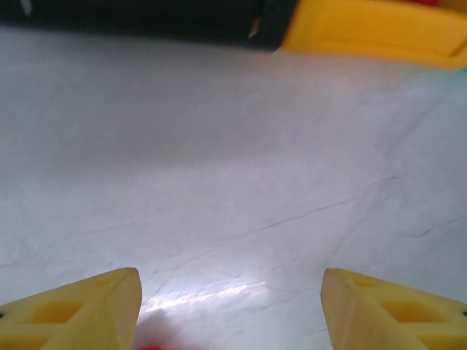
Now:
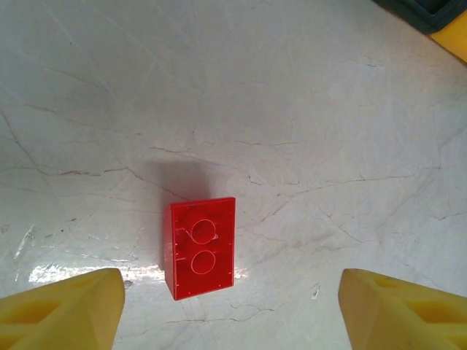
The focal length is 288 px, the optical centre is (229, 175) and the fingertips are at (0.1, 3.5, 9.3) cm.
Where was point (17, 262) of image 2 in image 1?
out of view
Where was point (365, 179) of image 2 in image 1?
[277, 222]
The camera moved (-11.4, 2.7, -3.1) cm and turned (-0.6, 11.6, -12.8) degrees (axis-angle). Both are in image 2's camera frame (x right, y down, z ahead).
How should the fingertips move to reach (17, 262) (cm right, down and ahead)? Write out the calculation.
Match in image 1: out of view, so can't triangulate
Depth ≈ 12.4 cm
Right of the camera ≈ -9.3 cm
Down from the camera ≈ 3.8 cm
Offset = (right, down, depth) - fingertips = (-9.3, 3.8, 12.4) - (0.1, 3.5, 9.3) = (-9.4, 0.3, 3.1) cm
Between the fingers? no
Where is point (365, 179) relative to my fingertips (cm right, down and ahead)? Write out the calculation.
Match in image 1: (277, 222)
Lens distortion: small
Corrected for the turn = (277, 222) rotated by (0.6, -11.6, 12.8) degrees = (208, 221)
Shift in x = 208 - 365 = -157 px
Pixels from centre = 208 - 229 = -21 px
Depth = (focal length × move right - pixels from centre × move ahead) / shift = (288 × (-11.4) - (-21) × (-3.1)) / (-157) = (-3283.2 - 65.1) / (-157) = -3348.3 / (-157) = 21.3 cm
Right of the camera = (x - centre x) × depth / focal length = (365 - 229) × 21.3 / 288 = 10.1 cm
Down from the camera = (y - centre y) × depth / focal length = (179 - 175) × 21.3 / 288 = 0.3 cm
Offset = (right, down, depth) - fingertips = (10.1, 0.3, 21.3) - (0.1, 3.5, 9.3) = (10.0, -3.2, 12.0) cm
Between the fingers? no
